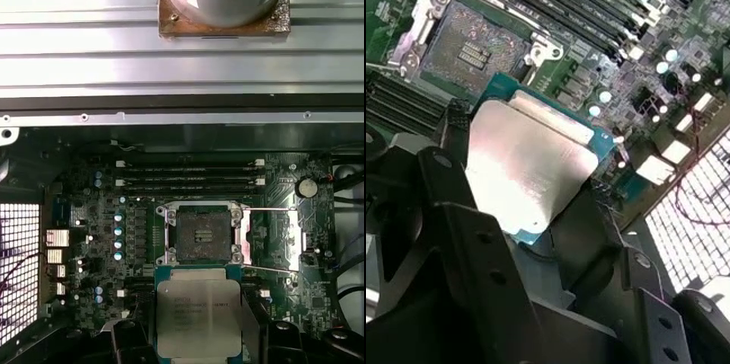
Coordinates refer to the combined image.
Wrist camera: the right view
camera range to the point at (585, 188) (cm) ... 15.3
depth to the cpu cover @ (369, 1) (cm) ... 27.3
distance camera to the point at (621, 106) (cm) ... 33.3
viewer distance to the point at (460, 122) (cm) ... 13.6
distance camera to the point at (662, 64) (cm) ... 30.9
distance from camera to the point at (728, 357) (cm) ... 10.1
